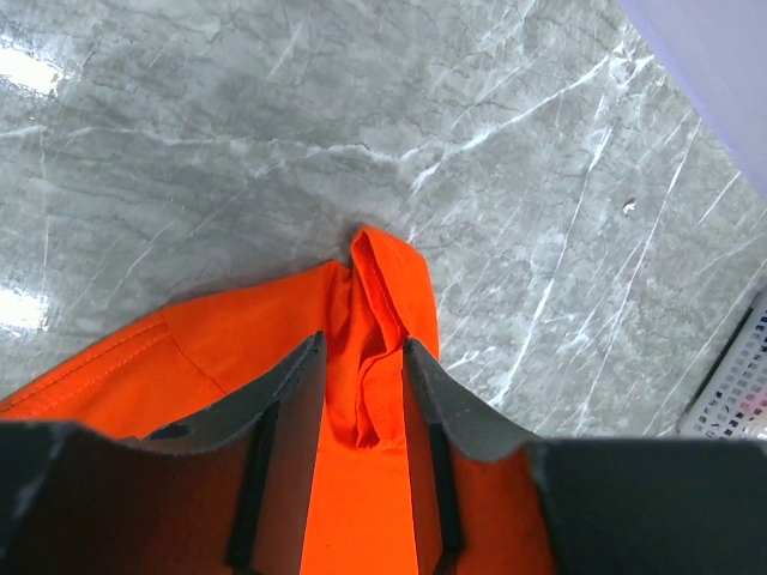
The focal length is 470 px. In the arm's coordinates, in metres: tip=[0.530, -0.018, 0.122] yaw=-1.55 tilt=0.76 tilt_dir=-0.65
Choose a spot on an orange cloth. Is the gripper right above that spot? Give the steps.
Orange cloth: at (163, 368)
Where the gripper would land: (266, 271)
Offset right in the image ≈ -0.053 m
Offset up in the image ≈ -0.037 m
Image right, in the arm's axes = (cos(yaw), sin(yaw)) = (cos(-1.55), sin(-1.55)) = (0.021, -1.000)
Image up, in the arm's axes = (-sin(yaw), cos(yaw)) = (1.000, 0.021)
Move = offset right × image right + offset up × image up = -0.053 × (0.021, -1.000) + (-0.037) × (1.000, 0.021) = (-0.038, 0.052) m
Target = tip + move = (0.530, -0.018) + (-0.038, 0.052) = (0.492, 0.034) m
Length of the move = √((-0.038)² + 0.052²) = 0.064 m
Lined up (within 0.02 m)? 0.064 ≥ 0.02, so no
